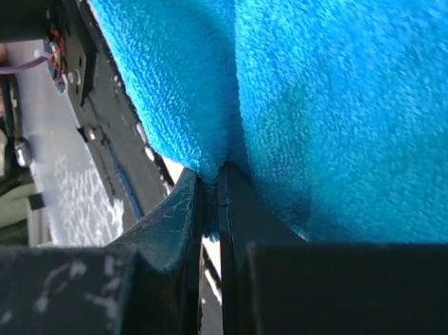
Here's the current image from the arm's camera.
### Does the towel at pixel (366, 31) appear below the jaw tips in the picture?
No.

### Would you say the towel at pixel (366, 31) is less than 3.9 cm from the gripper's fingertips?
No.

